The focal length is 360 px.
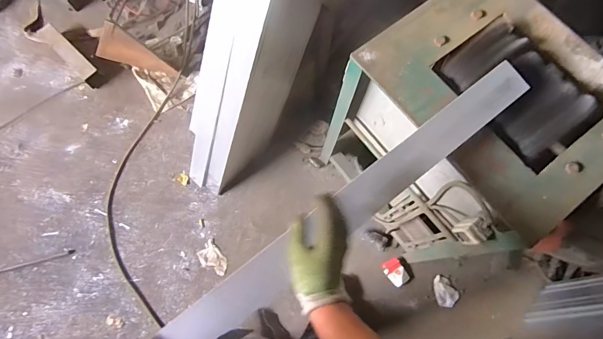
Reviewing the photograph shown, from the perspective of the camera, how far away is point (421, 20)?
0.941 meters

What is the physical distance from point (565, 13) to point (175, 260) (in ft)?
6.680

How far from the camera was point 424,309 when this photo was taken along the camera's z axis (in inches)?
57.65

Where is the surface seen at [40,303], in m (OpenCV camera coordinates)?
(-1.086, 0.556, 1.448)

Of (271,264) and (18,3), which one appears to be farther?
(18,3)

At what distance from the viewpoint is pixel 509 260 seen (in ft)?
5.002

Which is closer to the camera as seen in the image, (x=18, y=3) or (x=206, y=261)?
(x=206, y=261)

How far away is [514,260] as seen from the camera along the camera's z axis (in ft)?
4.995

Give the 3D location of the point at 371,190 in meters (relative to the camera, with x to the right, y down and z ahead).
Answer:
(0.141, 0.042, 0.727)

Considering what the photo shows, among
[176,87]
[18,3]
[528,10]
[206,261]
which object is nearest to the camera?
[528,10]

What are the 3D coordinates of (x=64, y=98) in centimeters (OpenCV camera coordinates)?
(-115.6, -34.6, 168.5)

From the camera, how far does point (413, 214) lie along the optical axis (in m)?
1.190

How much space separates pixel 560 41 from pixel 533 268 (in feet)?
3.269

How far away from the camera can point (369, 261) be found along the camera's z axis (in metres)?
1.542

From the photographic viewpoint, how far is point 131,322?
143.9 cm

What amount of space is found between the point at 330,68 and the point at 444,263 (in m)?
0.938

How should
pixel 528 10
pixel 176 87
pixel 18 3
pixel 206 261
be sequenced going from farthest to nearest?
pixel 18 3
pixel 176 87
pixel 206 261
pixel 528 10

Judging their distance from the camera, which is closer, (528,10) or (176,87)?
(528,10)

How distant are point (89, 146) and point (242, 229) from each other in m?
0.802

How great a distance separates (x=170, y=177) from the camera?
1587mm

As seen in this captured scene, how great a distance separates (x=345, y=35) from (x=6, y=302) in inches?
69.15

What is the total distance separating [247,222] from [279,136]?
403mm

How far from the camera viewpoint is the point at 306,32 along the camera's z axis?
44.60 inches
